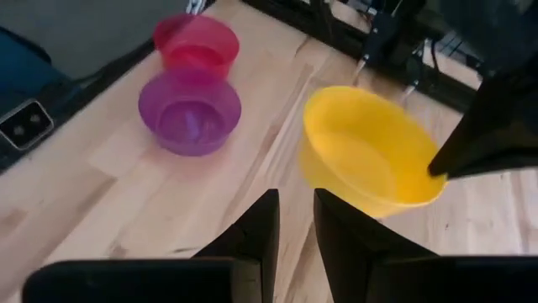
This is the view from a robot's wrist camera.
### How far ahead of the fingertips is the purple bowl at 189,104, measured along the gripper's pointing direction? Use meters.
0.286 meters

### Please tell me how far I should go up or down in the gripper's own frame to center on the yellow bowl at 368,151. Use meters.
down 0.031 meters

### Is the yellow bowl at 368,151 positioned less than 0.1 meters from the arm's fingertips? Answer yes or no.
no

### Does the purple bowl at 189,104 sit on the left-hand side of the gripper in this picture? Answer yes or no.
yes

